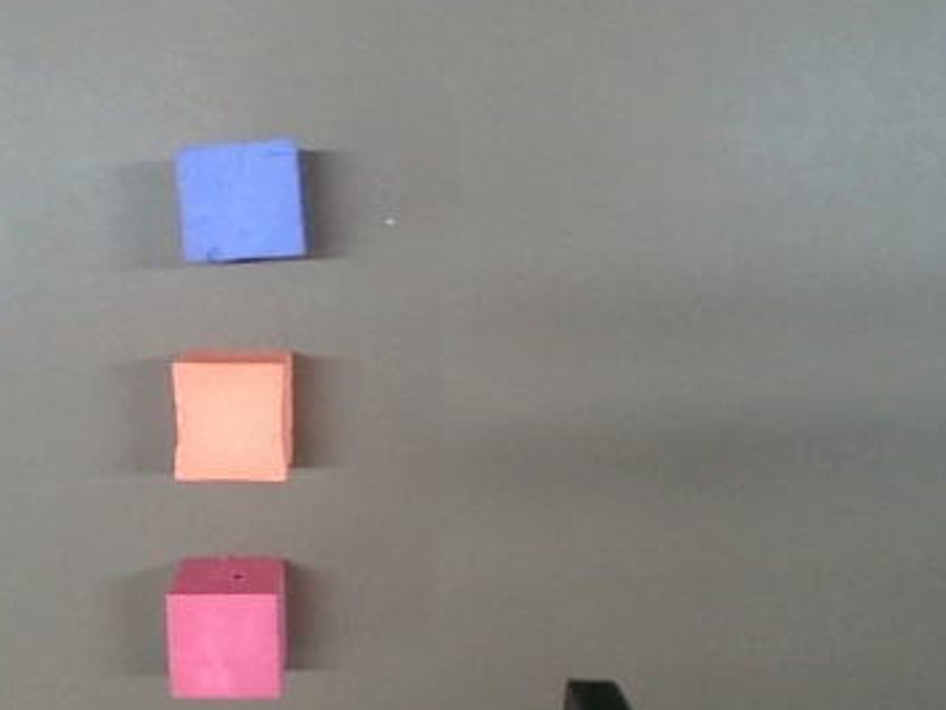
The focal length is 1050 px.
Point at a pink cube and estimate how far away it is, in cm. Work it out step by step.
Pixel: (227, 601)
Endpoints: (227, 558), (227, 697)
Span in pixels = 697 - 558 = 139 px
Actual span ≈ 7.8 cm
Depth = focal length × actual span / span in pixels = 1050 × 7.8 / 139 = 58.9 cm
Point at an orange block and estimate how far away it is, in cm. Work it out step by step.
Pixel: (235, 393)
Endpoints: (232, 353), (232, 480)
Span in pixels = 480 - 353 = 127 px
Actual span ≈ 6.6 cm
Depth = focal length × actual span / span in pixels = 1050 × 6.6 / 127 = 54.6 cm
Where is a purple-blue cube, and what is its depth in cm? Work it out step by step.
Pixel: (240, 192)
Endpoints: (180, 206), (300, 197)
Span in pixels = √((300 - 180)² + (206 - 197)²) = 120 px
Actual span ≈ 6.2 cm
Depth = focal length × actual span / span in pixels = 1050 × 6.2 / 120 = 54.2 cm
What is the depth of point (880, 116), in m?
0.579
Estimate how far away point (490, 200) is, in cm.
58.9
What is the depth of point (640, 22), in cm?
57.6
